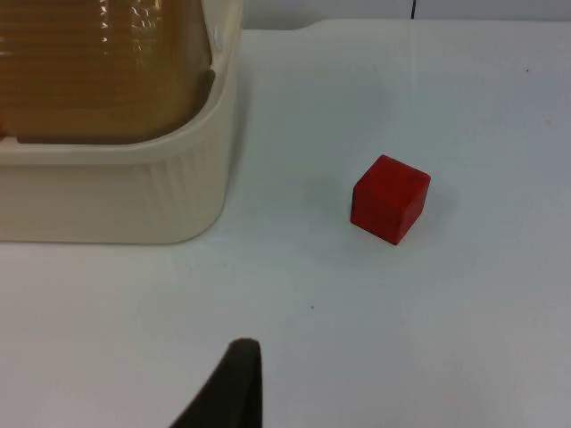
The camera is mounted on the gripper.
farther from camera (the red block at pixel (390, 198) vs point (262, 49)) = point (262, 49)
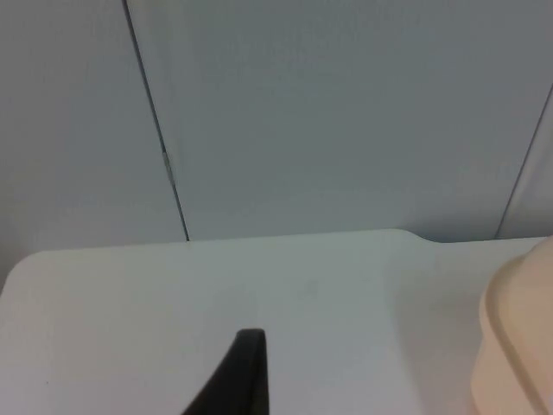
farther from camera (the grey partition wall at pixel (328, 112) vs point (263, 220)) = point (263, 220)
